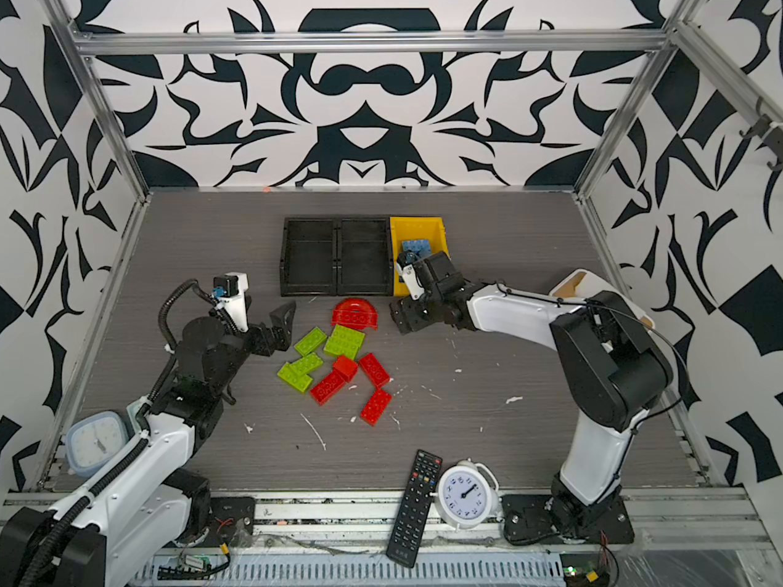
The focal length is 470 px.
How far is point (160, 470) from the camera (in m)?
0.546
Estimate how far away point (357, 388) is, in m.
0.903
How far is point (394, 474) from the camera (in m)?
0.805
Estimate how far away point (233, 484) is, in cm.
79.9
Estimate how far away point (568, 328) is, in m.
0.516
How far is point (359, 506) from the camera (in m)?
0.779
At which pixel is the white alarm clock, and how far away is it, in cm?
(468, 497), 75.5 cm
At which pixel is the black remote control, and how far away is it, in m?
(426, 468), 0.801 m
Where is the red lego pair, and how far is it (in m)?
(344, 369), 0.904 m
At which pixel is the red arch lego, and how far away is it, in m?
(354, 314), 0.983 m
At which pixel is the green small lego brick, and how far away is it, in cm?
(316, 337), 96.9 cm
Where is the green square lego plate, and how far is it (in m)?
(343, 342), 0.948 m
